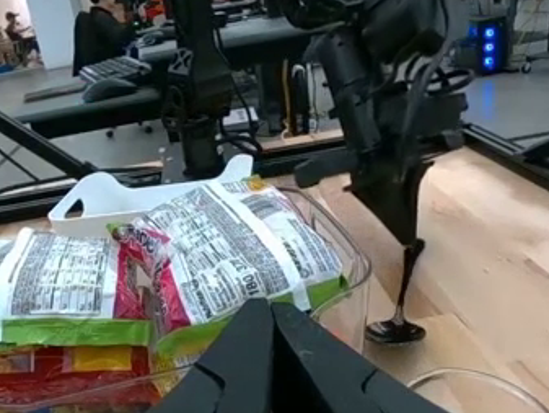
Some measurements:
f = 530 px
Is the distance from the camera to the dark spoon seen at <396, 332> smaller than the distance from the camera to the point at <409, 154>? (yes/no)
yes
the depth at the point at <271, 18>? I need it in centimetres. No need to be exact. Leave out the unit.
141
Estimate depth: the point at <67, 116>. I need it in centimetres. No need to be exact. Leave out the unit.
115
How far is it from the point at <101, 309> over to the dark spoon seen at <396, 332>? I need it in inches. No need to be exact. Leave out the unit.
9
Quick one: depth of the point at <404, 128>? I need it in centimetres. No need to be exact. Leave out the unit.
46
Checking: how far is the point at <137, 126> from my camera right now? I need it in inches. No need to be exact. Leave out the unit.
51
